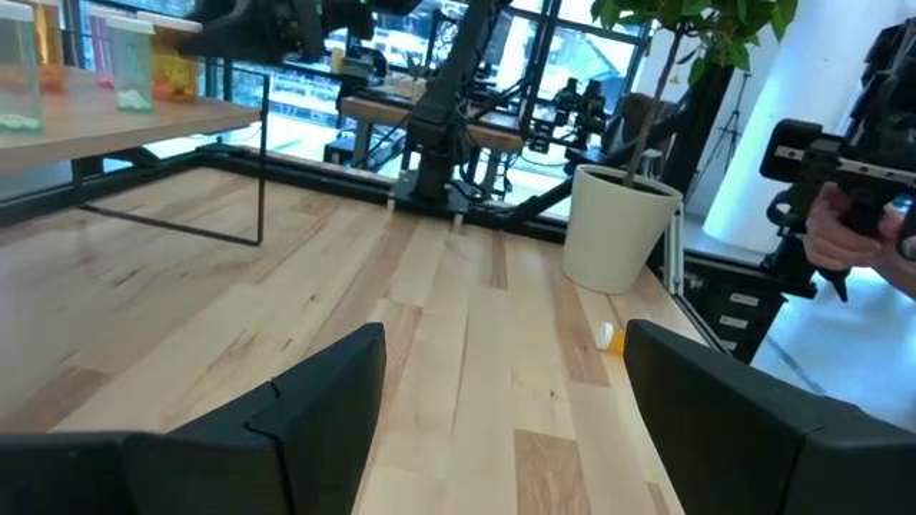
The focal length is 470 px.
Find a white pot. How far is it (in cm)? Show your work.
Location: (621, 215)
Edge pixels: (597, 289), (627, 188)
Apparent size = √((627 − 597)² + (289 − 188)²) = 105 px
True size ≈ 13.4 cm
Depth = focal length × true size / apparent size = 470 × 13.4 / 105 = 60.0 cm
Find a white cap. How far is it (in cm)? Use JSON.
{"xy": [186, 23], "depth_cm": 38.3}
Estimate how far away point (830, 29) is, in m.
3.226
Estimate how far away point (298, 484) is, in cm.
6.4
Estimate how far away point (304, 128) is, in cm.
423.5
